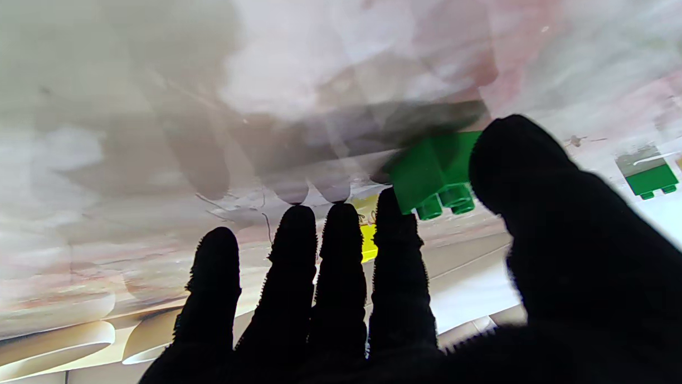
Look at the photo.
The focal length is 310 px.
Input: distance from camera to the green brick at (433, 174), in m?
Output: I'd say 0.106 m.
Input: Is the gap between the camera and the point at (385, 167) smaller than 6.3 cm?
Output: No.
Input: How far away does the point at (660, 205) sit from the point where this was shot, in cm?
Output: Somewhere near 64.4 cm.
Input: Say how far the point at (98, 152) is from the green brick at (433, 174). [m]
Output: Around 0.099 m.
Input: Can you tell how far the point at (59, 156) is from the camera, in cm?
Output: Close to 7.3 cm.
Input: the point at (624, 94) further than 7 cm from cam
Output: Yes.
